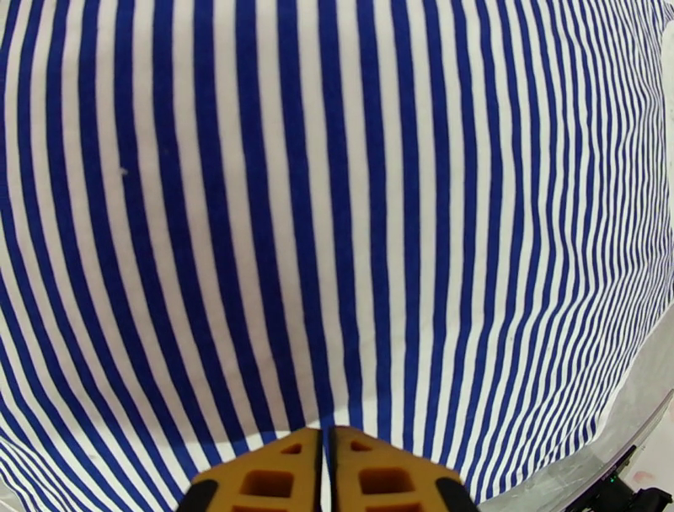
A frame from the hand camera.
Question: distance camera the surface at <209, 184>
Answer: Approximately 7.3 cm.

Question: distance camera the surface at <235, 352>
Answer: Approximately 8.7 cm.

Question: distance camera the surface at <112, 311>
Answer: Approximately 7.4 cm.

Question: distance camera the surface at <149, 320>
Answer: Approximately 7.8 cm.

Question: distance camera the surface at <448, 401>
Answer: Approximately 11.6 cm.

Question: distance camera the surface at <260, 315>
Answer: Approximately 8.6 cm.

